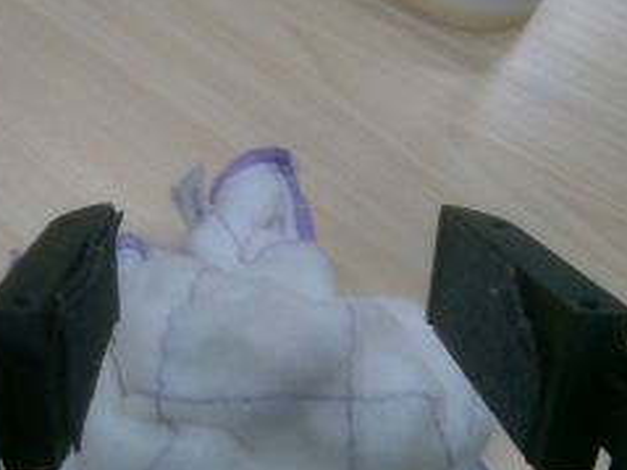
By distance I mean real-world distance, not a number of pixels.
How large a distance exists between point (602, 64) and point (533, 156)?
0.223 ft

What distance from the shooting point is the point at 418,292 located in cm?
20.4

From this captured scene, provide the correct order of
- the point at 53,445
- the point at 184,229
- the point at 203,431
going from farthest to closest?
the point at 184,229 → the point at 203,431 → the point at 53,445

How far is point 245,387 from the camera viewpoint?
13.8 centimetres

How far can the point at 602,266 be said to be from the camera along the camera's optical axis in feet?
0.722

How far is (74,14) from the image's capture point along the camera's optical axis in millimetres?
244

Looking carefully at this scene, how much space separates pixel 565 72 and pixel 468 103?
0.051 metres

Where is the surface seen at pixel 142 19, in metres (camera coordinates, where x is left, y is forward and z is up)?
(0.078, 0.247, 0.099)

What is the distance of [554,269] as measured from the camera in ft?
0.268

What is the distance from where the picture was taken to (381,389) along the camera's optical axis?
0.142 metres

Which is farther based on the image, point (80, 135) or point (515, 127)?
point (515, 127)

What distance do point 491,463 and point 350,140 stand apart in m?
0.122

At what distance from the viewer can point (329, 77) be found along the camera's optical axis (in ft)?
0.805

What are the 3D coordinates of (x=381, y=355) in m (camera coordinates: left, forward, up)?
(-0.016, 0.146, -0.030)

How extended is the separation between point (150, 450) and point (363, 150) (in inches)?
5.50

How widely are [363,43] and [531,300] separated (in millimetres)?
202

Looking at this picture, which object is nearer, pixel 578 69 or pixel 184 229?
pixel 184 229

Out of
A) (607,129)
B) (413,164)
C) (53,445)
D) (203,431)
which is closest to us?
(53,445)

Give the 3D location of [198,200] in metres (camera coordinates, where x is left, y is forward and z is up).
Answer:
(0.042, 0.204, 0.012)

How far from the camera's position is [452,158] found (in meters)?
0.234

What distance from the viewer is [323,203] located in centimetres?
21.5

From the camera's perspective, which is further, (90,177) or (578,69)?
(578,69)

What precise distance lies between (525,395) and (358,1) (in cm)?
23.2
